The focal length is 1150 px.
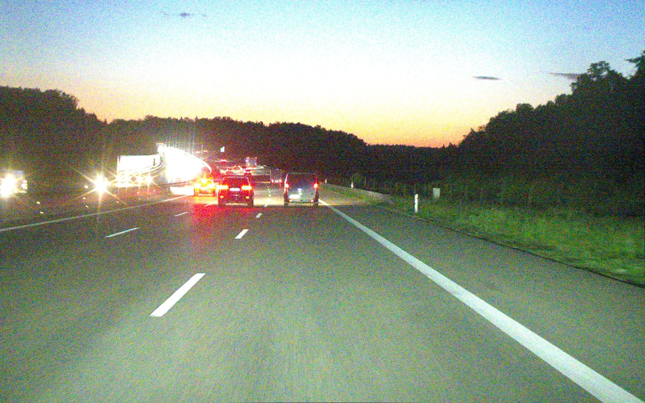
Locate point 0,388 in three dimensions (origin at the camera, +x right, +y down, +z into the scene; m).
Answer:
(-2.37, 1.41, 8.53)

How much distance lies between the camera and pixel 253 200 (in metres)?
62.1

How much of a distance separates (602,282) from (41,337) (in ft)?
34.2

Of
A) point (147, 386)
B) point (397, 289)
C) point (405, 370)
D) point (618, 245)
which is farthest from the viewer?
point (618, 245)

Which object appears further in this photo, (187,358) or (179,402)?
(187,358)

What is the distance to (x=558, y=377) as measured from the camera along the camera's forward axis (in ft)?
30.7

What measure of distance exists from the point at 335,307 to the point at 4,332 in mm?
4378

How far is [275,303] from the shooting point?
1477 centimetres

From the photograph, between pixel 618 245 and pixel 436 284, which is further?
pixel 618 245

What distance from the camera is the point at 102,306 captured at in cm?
1419

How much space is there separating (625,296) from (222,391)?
9477mm

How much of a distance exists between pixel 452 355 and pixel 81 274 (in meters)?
9.59

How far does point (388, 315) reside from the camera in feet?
45.5

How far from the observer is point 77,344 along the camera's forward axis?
35.9 ft

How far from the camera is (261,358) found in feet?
33.3

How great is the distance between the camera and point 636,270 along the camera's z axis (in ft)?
71.7

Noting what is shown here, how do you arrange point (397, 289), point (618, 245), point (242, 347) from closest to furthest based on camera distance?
point (242, 347) → point (397, 289) → point (618, 245)

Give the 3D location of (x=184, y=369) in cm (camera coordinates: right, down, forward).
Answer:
(-112, 142, 954)

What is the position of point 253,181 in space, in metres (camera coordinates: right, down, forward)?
(-3.60, -0.85, 62.00)

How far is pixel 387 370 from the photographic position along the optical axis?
31.2 feet

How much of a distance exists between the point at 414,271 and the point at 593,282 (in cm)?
335

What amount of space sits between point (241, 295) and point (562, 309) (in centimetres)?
432
